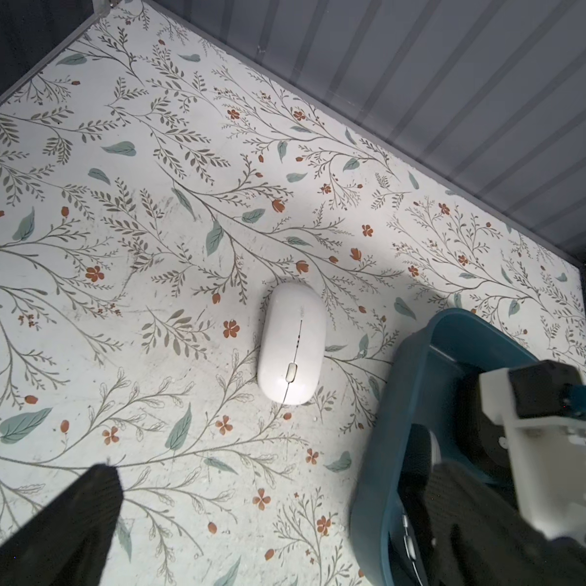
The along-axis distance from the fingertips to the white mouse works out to 0.194 m.
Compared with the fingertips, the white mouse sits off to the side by 0.023 m to the right.
